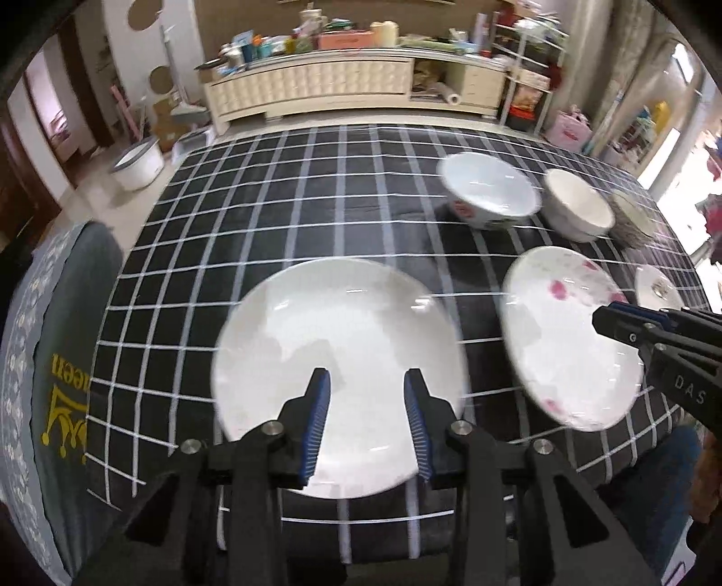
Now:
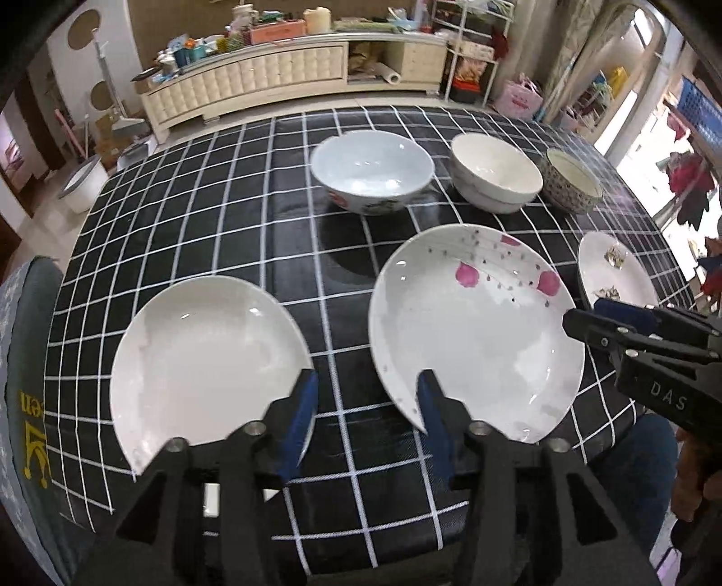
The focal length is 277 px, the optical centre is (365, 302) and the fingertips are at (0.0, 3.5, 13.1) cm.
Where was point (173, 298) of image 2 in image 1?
[307, 275]
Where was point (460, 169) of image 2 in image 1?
[554, 200]
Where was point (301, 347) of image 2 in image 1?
[451, 337]
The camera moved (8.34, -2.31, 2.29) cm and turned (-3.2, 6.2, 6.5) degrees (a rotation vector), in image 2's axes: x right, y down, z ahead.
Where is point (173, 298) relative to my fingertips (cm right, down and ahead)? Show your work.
Match in image 1: (307, 275)
Lens distortion: too large to triangulate
Depth by eye: about 18.3 cm
Right of the camera: about -15.3 cm
Down from the camera: about -0.3 cm
From the fingertips = (right, down, depth) - fingertips = (-15.3, -0.3, 18.3) - (0.0, 3.5, 13.1) = (-15.3, -3.8, 5.2) cm
Is that point where the fingertips would close? no
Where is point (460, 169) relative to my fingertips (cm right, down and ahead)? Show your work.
Match in image 1: (554, 200)
Lens distortion: too large to triangulate
Depth by eye: about 24.3 cm
Right of the camera: about 9.5 cm
Down from the camera: about -13.4 cm
From the fingertips = (right, down, depth) - fingertips = (9.5, -13.4, 24.3) - (0.0, 3.5, 13.1) = (9.5, -16.9, 11.2) cm
Is that point where the fingertips would close? no
